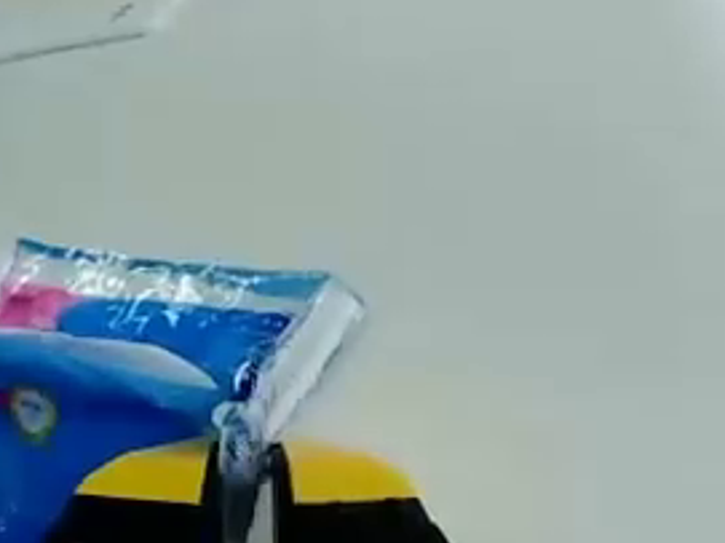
Could you estimate how far the spot at pixel x=81, y=322 is from the camera? Roughly is fine. Use a full sentence.
Answer: Relative to the camera, the spot at pixel x=81, y=322 sits at a depth of 15 cm.
When you look at this photo, can you tell me which of the two, the spot at pixel x=362, y=164 or the spot at pixel x=389, y=316, is positioned farther away from the camera that took it? Use a full sentence.
Answer: When the spot at pixel x=362, y=164 and the spot at pixel x=389, y=316 are compared by camera distance, the farther is the spot at pixel x=362, y=164.
Which one is farther, camera-wise: the spot at pixel x=167, y=391 or the spot at pixel x=579, y=153? Use a full sentence.
Answer: In terms of distance to the camera, between the spot at pixel x=167, y=391 and the spot at pixel x=579, y=153 the larger belongs to the spot at pixel x=579, y=153.
